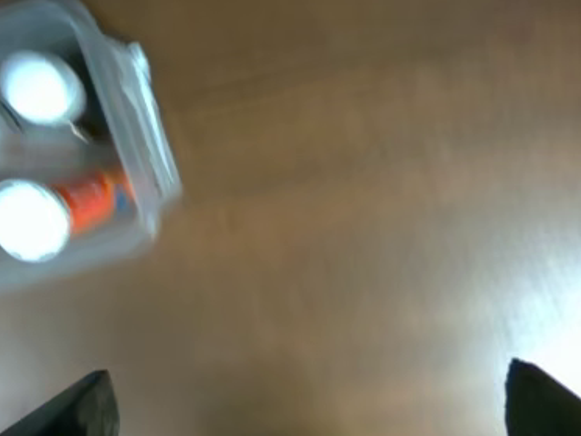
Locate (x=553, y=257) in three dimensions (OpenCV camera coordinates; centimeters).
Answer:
(18.3, 2.8, 35.1)

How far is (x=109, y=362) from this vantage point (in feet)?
1.274

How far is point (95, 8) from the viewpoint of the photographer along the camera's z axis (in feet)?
1.114

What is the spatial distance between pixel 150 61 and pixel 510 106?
244mm

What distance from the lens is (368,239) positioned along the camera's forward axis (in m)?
0.357

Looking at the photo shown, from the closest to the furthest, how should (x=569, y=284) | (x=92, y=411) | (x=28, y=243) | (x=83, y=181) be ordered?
1. (x=92, y=411)
2. (x=28, y=243)
3. (x=83, y=181)
4. (x=569, y=284)

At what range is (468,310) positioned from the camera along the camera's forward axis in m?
0.362

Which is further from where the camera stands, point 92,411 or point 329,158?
point 329,158

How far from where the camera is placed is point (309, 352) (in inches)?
14.80

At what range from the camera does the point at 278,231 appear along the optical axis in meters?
0.360

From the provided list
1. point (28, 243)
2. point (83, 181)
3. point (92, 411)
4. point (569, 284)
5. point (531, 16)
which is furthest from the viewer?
point (569, 284)

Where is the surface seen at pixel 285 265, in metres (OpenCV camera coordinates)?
(-0.003, 0.034, 0.364)

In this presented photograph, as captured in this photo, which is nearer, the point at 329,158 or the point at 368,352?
the point at 329,158

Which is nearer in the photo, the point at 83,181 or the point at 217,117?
the point at 83,181

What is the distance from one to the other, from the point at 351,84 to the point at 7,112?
0.207 meters

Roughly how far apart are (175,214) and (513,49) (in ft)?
0.834

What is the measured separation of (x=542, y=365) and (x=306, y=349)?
172 mm

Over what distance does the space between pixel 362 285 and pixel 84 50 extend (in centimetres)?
23.2

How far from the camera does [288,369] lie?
0.380 metres

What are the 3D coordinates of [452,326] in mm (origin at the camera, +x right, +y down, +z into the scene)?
(117, 78, 365)

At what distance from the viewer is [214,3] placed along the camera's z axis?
0.334 m

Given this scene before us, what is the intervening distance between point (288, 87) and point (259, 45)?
3.4cm

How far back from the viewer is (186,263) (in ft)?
1.211
